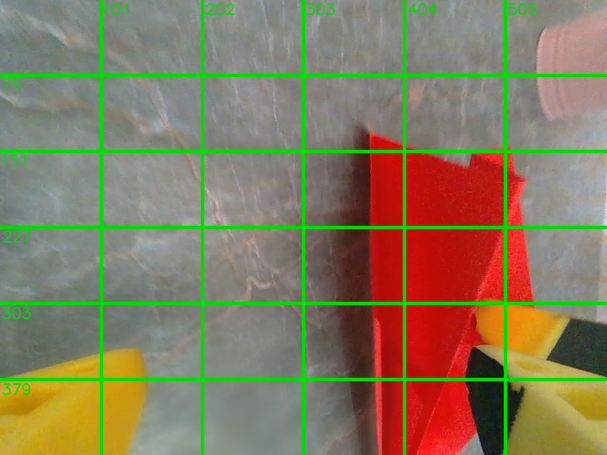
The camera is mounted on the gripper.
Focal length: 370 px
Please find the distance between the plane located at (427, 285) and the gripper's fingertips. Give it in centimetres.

8.2

